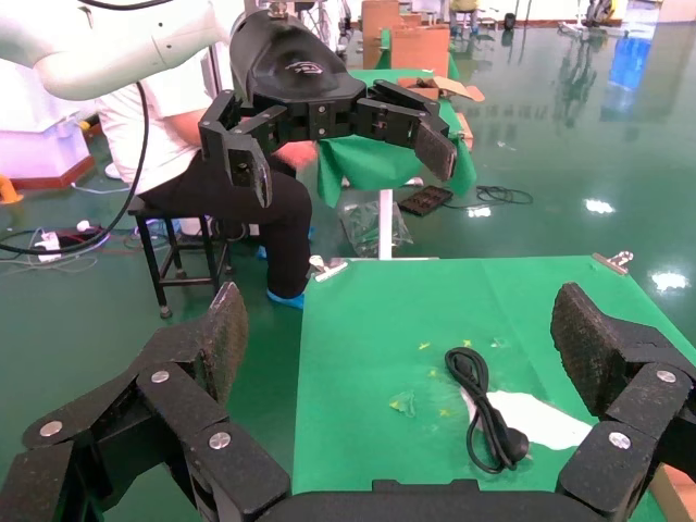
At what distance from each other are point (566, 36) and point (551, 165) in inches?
144.30

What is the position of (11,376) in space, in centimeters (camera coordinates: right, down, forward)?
(-115.0, 39.7, 165.0)

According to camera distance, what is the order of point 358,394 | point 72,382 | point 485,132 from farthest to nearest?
point 485,132
point 72,382
point 358,394

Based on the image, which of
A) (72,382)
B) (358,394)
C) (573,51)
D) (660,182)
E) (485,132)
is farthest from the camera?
(573,51)

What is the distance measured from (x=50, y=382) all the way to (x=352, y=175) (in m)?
1.29

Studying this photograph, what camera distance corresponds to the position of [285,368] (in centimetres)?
166.7

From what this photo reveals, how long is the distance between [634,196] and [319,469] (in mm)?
2617

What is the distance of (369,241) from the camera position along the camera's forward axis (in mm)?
2301

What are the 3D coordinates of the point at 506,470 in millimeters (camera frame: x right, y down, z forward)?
(186, 246, 544)

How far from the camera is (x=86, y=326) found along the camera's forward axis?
6.077 ft

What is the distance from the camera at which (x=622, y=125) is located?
3.41 metres

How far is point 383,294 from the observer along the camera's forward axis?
0.84 m

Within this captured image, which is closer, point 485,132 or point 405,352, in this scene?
point 405,352

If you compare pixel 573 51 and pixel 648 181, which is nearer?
pixel 648 181

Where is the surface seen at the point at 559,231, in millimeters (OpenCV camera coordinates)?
(1039, -147, 2285)

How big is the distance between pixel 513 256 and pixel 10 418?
1987 millimetres

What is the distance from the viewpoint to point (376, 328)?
29.94 inches

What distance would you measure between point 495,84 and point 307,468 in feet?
14.55

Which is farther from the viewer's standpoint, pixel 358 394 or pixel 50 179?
pixel 50 179

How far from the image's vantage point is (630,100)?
12.706 feet

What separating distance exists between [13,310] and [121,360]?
615 mm

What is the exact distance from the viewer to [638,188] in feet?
8.50

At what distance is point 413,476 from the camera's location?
21.30 inches
